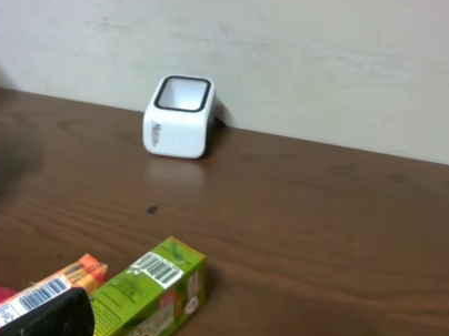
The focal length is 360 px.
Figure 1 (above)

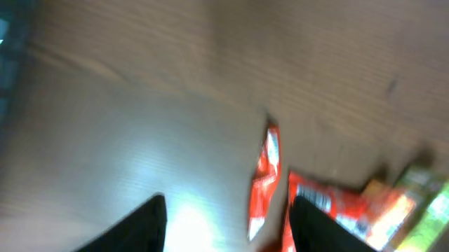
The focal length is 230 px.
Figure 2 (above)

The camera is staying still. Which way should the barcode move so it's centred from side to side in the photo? left
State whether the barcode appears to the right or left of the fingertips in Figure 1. left
